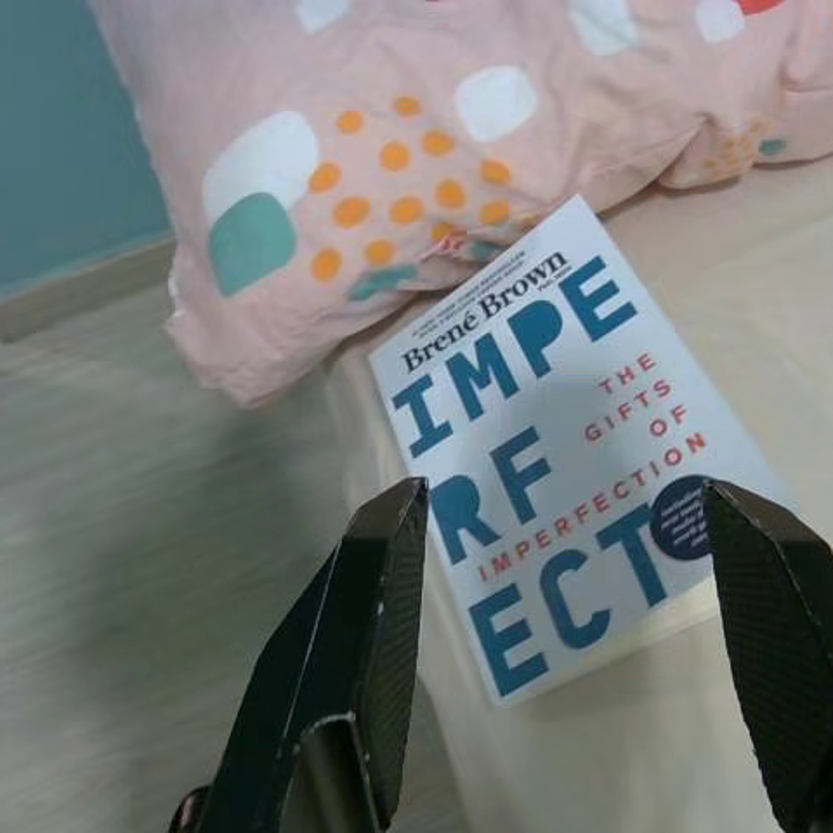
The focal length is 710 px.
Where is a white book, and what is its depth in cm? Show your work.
Position in the image: (550, 434)
Opposite edges: (434, 550), (698, 366)
Size in the image = √((698 − 434)² + (550 − 366)²) = 322 px
Physical size ≈ 14.4 cm
Distance = focal length × physical size / size in the image = 710 × 14.4 / 322 = 31.8 cm
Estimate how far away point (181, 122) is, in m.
0.368
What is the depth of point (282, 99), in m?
0.340
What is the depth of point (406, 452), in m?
0.355
